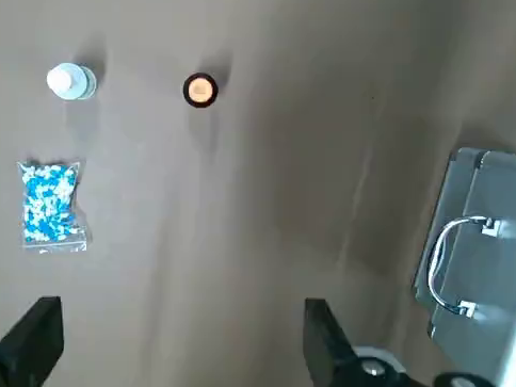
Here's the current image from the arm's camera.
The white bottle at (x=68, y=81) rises 9.9 centimetres from the work surface.
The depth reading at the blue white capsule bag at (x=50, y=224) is 61.3 centimetres.
